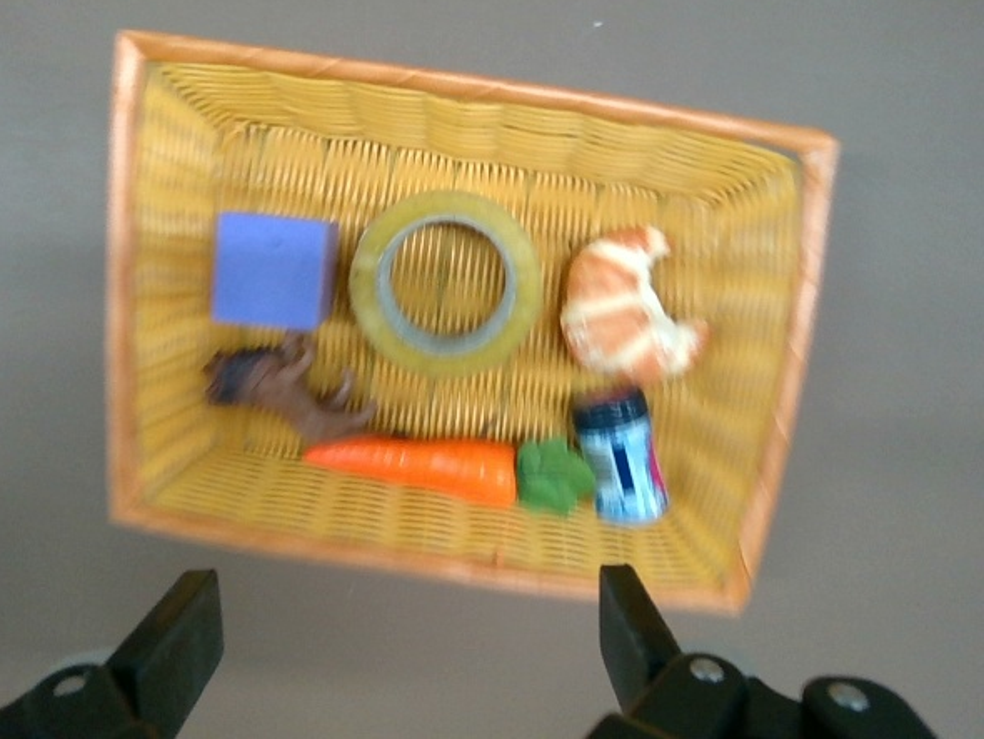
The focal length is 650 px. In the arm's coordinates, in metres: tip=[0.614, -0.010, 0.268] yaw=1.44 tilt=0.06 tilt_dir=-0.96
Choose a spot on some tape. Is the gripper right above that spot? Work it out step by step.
Tape: at (441, 356)
Going straight down, the gripper lands at: (450, 380)
Error right in the picture ~ -0.006 m
Error up in the picture ~ 0.015 m
Picture right, in the arm's axes = (cos(yaw), sin(yaw)) = (cos(1.44), sin(1.44)) = (0.130, 0.991)
Picture up, in the arm's axes = (-sin(yaw), cos(yaw)) = (-0.991, 0.130)
Move = error right * picture right + error up * picture up = -0.006 * (0.130, 0.991) + 0.015 * (-0.991, 0.130) = (-0.016, -0.004) m
Goal = tip + move = (0.614, -0.010) + (-0.016, -0.004) = (0.598, -0.014) m
Distance to move = sqrt((-0.016)**2 + (-0.004)**2) = 0.016 m
Lined up (within 0.02 m)? 0.016 < 0.02, so yes
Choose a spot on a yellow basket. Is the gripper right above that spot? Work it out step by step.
Yellow basket: at (222, 125)
Going straight down, the gripper lands at: (450, 380)
Error right in the picture ~ -0.140 m
Error up in the picture ~ 0.155 m
Picture right, in the arm's axes = (cos(yaw), sin(yaw)) = (cos(1.44), sin(1.44)) = (0.130, 0.991)
Picture up, in the arm's axes = (-sin(yaw), cos(yaw)) = (-0.991, 0.130)
Move = error right * picture right + error up * picture up = -0.140 * (0.130, 0.991) + 0.155 * (-0.991, 0.130) = (-0.172, -0.119) m
Goal = tip + move = (0.614, -0.010) + (-0.172, -0.119) = (0.442, -0.129) m
Distance to move = sqrt((-0.172)**2 + (-0.119)**2) = 0.209 m
Lined up (within 0.02 m)? 0.209 >= 0.02, so no
